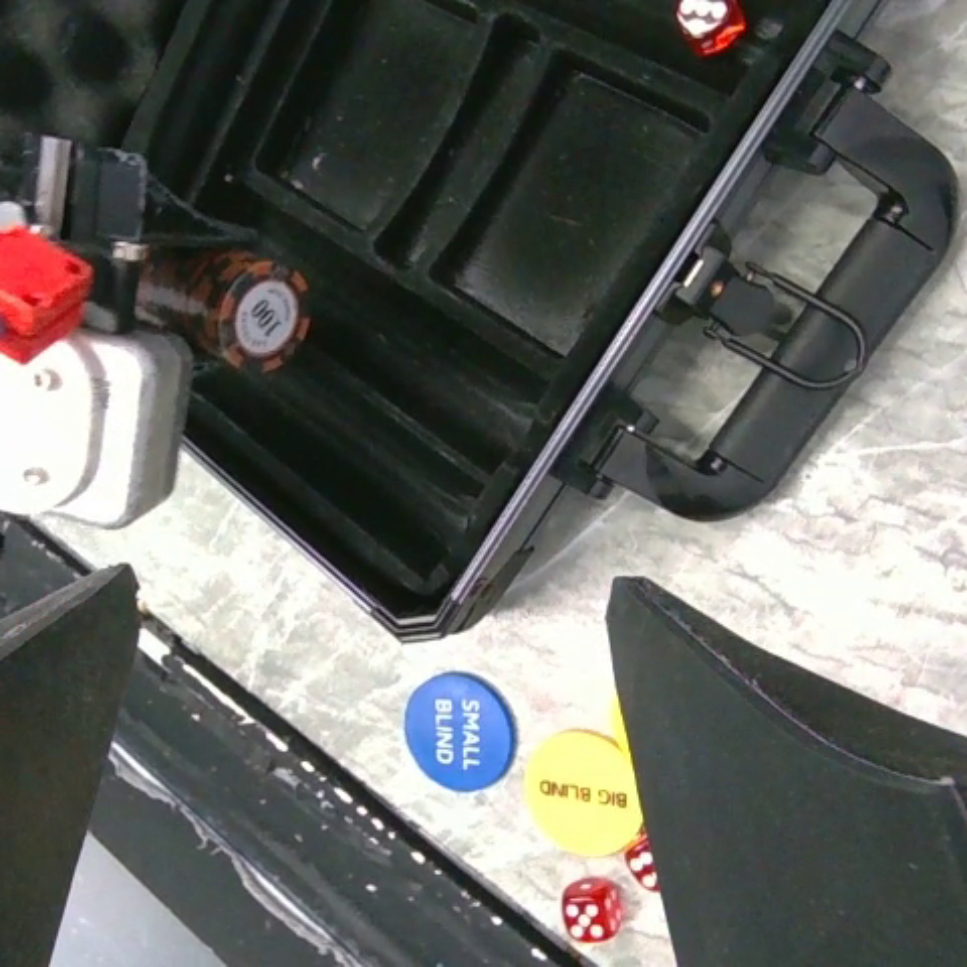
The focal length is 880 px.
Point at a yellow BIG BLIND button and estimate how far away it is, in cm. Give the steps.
Pixel: (579, 780)
Endpoints: (568, 731), (594, 855)
Span in the image = sqrt((594 - 568)**2 + (855 - 731)**2) = 127 px
Real span ~ 4.8 cm
Depth = focal length * real span / span in the image = 880 * 4.8 / 127 = 33.3 cm
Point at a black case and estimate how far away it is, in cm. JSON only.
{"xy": [490, 160], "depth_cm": 33.4}
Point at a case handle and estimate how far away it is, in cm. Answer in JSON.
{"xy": [710, 488], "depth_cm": 29.4}
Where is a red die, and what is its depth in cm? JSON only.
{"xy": [591, 895], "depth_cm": 32.6}
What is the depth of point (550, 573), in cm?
34.5
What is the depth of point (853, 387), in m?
0.294
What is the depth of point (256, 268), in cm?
29.8
